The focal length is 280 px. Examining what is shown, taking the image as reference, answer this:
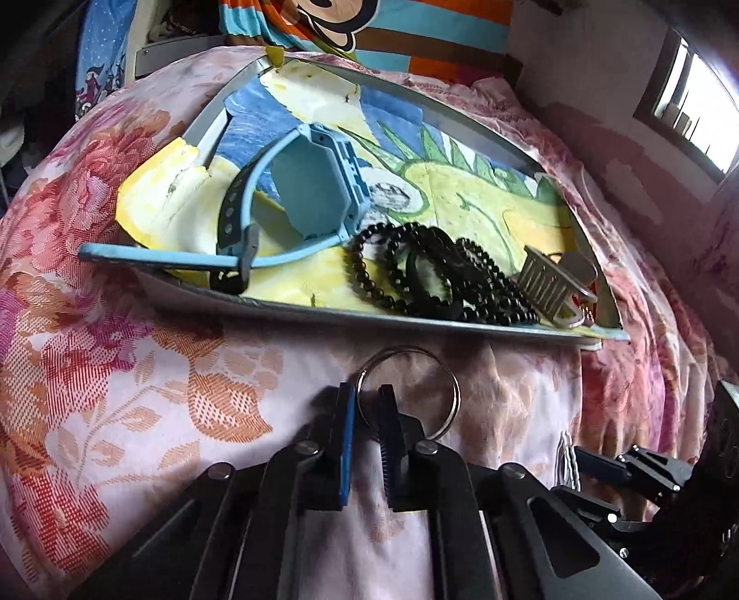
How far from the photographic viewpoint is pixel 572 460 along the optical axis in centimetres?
14.0

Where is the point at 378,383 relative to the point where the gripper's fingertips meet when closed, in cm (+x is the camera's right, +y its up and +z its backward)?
(0.6, 1.0, 1.8)

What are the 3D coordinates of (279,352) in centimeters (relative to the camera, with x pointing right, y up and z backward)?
(-3.2, -1.1, -10.3)

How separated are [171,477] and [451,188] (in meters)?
0.250

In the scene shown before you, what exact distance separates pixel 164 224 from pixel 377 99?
24.2 centimetres

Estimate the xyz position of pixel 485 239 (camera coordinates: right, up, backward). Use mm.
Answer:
(90, 61, -192)

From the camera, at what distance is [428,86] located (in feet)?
2.897

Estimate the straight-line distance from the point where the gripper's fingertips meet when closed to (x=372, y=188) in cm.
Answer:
12.7

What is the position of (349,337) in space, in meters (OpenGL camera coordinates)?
(-0.006, -0.006, -0.116)

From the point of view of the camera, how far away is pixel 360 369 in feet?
0.370

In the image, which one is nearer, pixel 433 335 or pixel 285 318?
pixel 285 318

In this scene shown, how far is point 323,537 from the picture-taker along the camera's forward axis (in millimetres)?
77

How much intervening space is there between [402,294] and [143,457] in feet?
0.416

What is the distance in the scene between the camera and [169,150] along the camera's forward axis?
0.081 meters

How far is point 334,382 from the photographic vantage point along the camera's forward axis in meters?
0.107

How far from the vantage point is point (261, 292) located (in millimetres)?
111

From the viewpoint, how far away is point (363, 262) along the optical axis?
5.33 inches

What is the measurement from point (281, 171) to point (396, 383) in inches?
4.15

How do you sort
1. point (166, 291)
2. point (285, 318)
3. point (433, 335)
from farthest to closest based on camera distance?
point (433, 335) > point (285, 318) > point (166, 291)

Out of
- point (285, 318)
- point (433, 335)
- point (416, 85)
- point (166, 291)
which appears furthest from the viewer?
point (416, 85)

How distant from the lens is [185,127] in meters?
0.137

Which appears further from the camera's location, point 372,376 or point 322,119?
point 322,119

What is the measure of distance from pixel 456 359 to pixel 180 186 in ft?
0.481

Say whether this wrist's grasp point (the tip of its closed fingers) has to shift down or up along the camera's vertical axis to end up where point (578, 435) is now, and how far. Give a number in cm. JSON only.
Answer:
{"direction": "down", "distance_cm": 5.3}

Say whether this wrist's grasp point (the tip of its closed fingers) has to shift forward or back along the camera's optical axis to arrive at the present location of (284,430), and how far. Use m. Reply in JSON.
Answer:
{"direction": "back", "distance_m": 0.039}

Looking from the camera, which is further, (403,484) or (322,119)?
(322,119)

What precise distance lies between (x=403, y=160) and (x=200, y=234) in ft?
0.559
